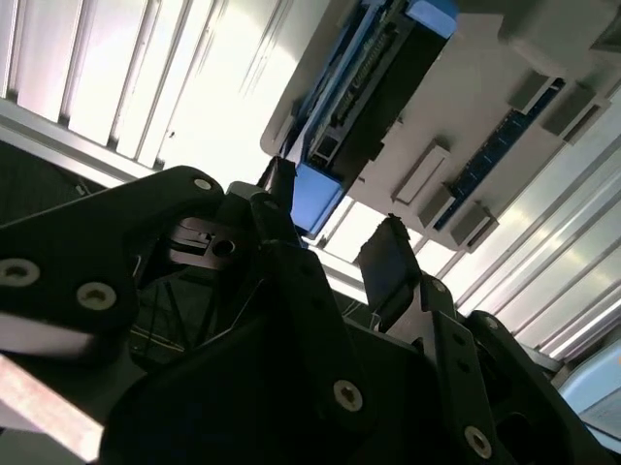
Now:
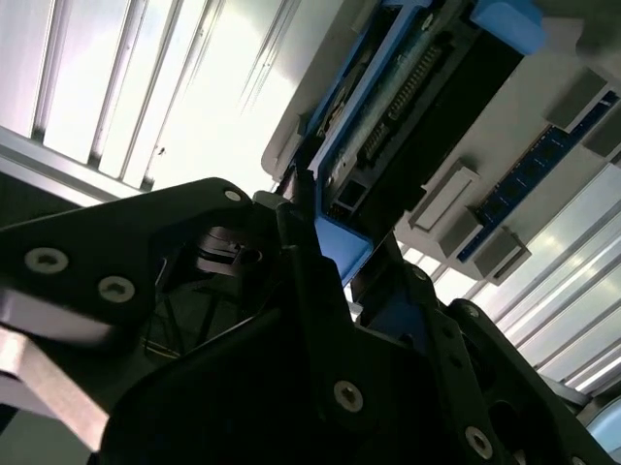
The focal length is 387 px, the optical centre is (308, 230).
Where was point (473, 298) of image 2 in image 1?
[452, 270]
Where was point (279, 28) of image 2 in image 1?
[275, 26]
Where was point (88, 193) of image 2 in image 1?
[107, 172]
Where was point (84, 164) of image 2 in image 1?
[104, 146]
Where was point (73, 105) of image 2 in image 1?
[95, 93]
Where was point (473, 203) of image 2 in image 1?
[448, 180]
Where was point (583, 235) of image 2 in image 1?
[548, 210]
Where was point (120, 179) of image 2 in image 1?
[135, 160]
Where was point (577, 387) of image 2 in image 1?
[551, 354]
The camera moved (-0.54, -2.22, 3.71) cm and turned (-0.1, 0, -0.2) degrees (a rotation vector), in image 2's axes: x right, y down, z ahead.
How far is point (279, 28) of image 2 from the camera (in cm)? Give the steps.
Match in image 1: (275, 26)
Lens distortion: small
Without the rotation = (275, 26) rotated by (0.1, 0, 0.2) degrees = (276, 25)
Parallax in x = 276 - 279 = -3 px, too small to triangulate
Estimated depth: about 23.3 cm
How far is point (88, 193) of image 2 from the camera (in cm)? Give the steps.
Match in image 1: (107, 172)
Lens distortion: small
Without the rotation = (107, 172) rotated by (0.1, 0, 0.2) degrees = (107, 171)
Parallax in y = 171 - 193 = -22 px
Pixels from centre = 171 - 230 = -59 px
Depth = (focal length * move down - pixels from centre * move ahead) / parallax = (387 * (-2.22) - (-59) * 3.71) / (-22) = (-859.14 - (-218.89)) / (-22) = -640.25 / (-22) = 29.1 cm
